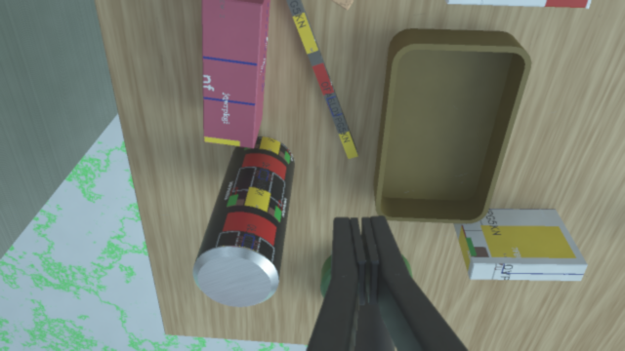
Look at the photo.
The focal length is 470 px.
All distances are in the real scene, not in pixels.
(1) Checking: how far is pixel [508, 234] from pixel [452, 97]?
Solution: about 5 in
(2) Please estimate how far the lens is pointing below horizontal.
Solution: about 54°
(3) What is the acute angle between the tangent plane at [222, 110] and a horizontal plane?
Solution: about 0°
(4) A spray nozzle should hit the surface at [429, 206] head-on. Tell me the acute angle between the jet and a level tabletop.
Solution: about 0°
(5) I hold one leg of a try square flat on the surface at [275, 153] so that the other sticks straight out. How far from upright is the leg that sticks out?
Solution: about 90°
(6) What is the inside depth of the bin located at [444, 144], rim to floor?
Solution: about 1 in
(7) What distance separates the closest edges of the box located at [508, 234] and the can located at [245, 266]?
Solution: about 6 in
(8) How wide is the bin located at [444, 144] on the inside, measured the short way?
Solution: about 3 in
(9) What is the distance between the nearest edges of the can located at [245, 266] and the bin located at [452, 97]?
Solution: about 3 in
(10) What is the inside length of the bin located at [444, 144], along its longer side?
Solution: about 6 in
